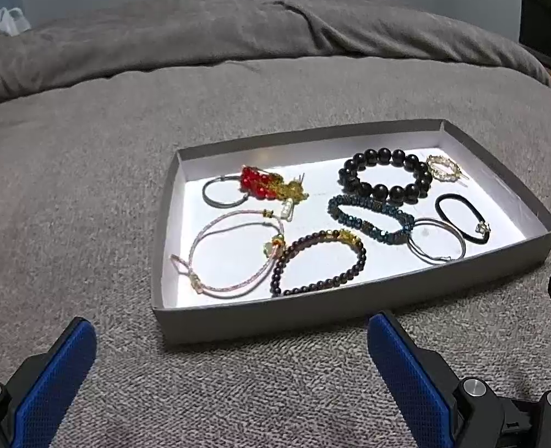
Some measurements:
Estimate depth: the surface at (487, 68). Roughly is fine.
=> 68cm
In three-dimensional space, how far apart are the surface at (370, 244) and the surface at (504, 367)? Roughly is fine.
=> 13cm
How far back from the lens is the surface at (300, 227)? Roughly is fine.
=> 26cm
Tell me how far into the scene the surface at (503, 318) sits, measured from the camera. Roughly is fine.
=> 18cm
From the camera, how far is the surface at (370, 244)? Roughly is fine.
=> 25cm
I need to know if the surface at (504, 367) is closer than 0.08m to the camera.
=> No
